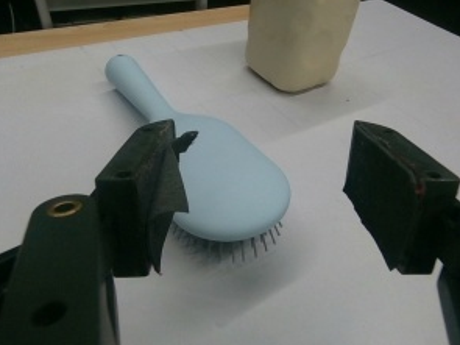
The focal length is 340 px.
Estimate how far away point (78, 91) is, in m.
0.306
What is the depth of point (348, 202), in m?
0.248
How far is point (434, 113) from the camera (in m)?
0.355
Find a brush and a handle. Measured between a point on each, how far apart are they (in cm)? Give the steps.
Brush: at (236, 183), depth ≈ 18.9 cm
Handle: at (128, 78), depth ≈ 28.1 cm
Offset across the image ≈ 12.4 cm
Depth offset = 28.1 − 18.9 = 9.2 cm
Straight-line distance = √(offset across the image² + depth offset²) = √(12.4² + 9.2²) = 15.4 cm
